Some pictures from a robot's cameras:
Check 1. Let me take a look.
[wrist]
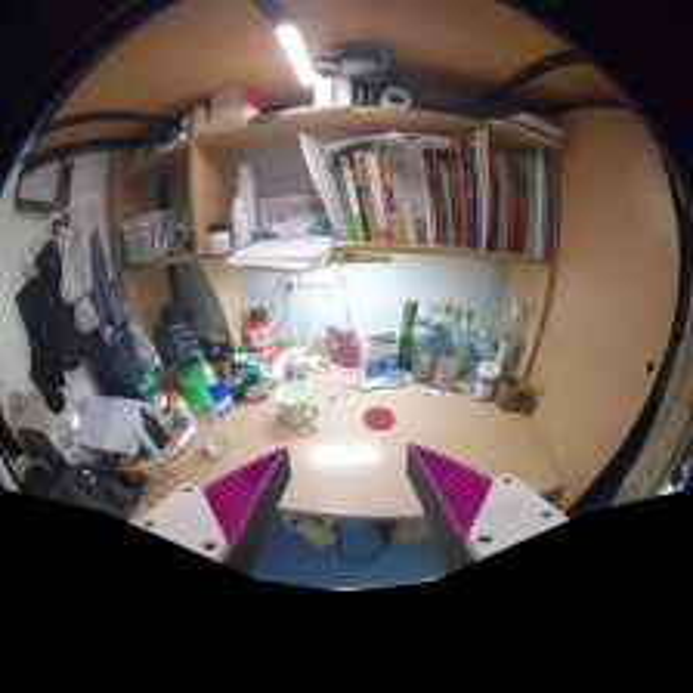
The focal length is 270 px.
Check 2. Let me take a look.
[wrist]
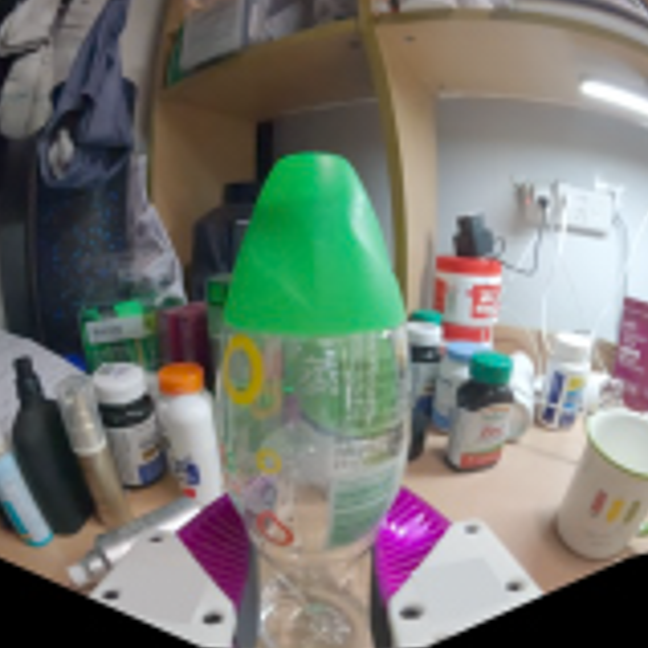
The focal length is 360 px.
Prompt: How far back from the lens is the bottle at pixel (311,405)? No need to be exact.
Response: 0.08 metres

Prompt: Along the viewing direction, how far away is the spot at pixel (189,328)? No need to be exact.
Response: 0.32 metres

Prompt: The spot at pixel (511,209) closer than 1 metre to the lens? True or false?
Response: true

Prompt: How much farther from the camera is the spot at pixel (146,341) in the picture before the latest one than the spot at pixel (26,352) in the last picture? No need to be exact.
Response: 0.48 metres

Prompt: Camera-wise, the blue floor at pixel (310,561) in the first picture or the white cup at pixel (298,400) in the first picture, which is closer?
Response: the white cup

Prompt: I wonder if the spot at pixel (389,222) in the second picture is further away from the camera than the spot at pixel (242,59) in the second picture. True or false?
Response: true

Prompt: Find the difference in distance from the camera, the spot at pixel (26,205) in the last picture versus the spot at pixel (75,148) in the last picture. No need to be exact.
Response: 0.07 metres

